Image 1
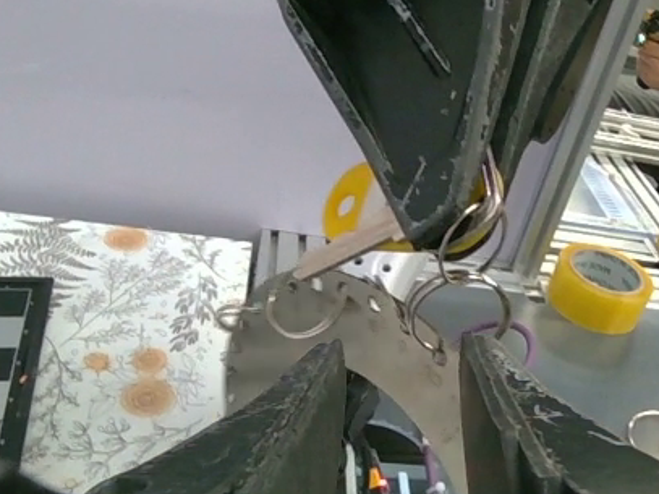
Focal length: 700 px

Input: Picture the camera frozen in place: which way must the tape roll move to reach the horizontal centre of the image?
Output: left
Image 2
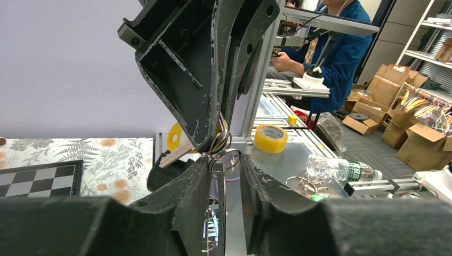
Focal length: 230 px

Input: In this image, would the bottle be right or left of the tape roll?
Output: right
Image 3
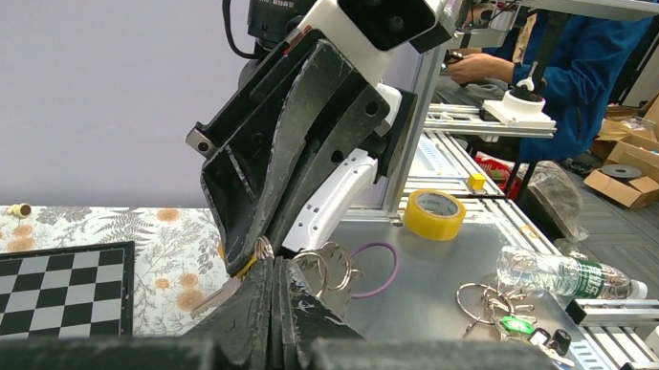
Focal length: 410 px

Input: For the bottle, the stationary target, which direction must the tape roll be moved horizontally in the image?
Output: right
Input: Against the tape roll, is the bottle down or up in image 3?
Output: down
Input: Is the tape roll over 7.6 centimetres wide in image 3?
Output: Yes
